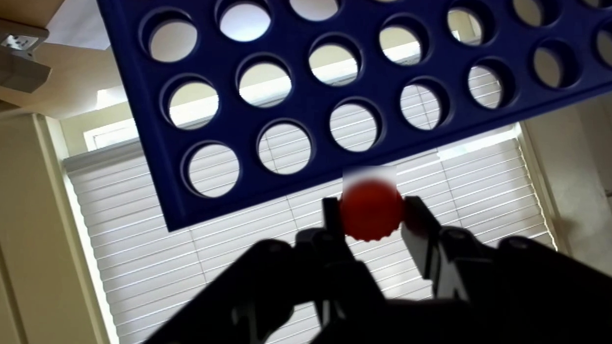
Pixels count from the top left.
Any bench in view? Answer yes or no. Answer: No.
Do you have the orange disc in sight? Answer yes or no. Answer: Yes.
